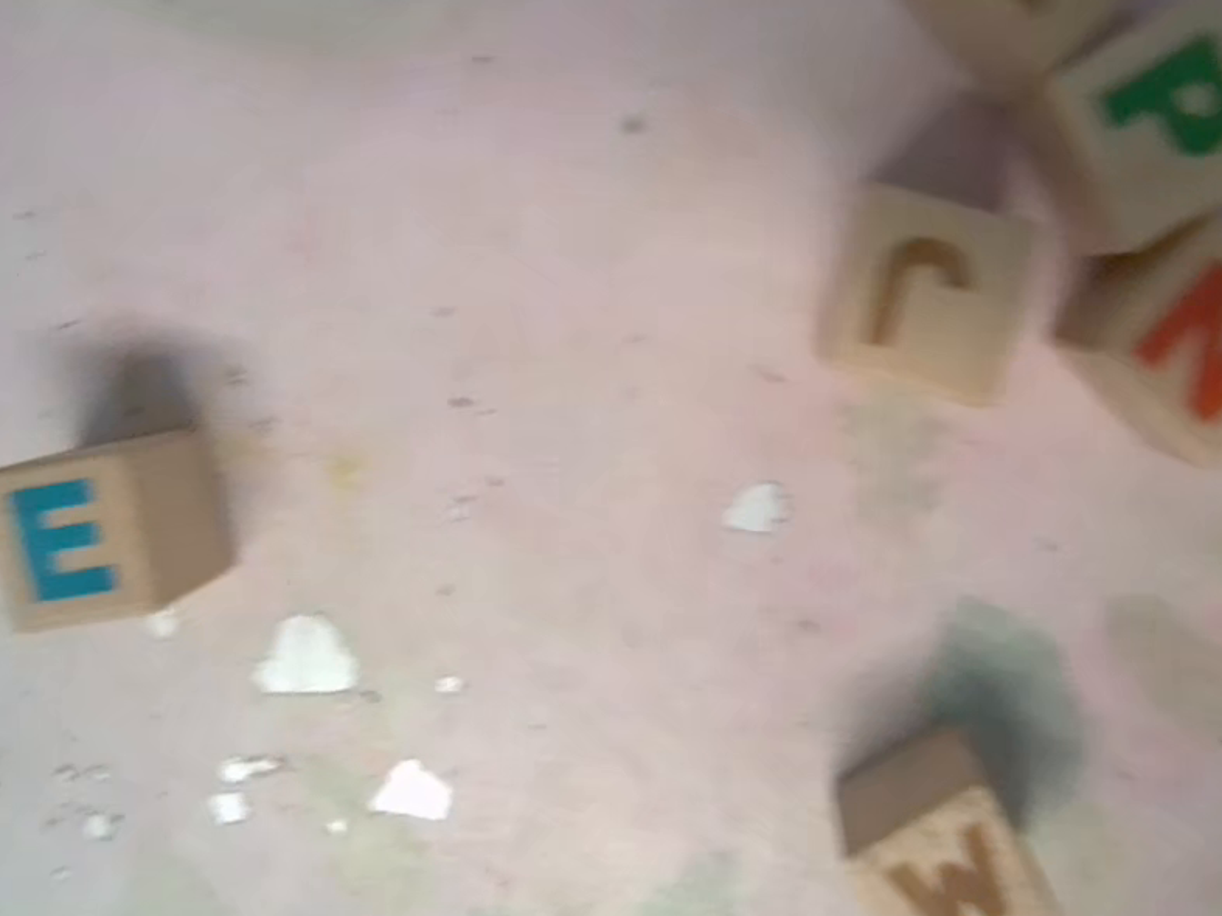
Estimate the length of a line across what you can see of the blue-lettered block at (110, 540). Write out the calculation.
Real size: about 2.9 cm
Endpoints: (91, 449), (126, 614)
Apparent size = sqrt((126 - 91)^2 + (614 - 449)^2) = 169 px
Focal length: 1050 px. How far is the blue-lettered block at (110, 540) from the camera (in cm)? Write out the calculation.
Distance from the camera = focal length * real size / apparent size = 1050 * 2.9 / 169 = 18.0 cm
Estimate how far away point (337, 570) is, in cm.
22.2
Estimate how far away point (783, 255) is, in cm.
20.5
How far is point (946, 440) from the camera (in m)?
0.21
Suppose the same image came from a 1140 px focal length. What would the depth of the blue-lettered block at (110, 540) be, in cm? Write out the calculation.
Distance from the camera = focal length * real size / apparent size = 1140 * 2.9 / 169 = 19.6 cm
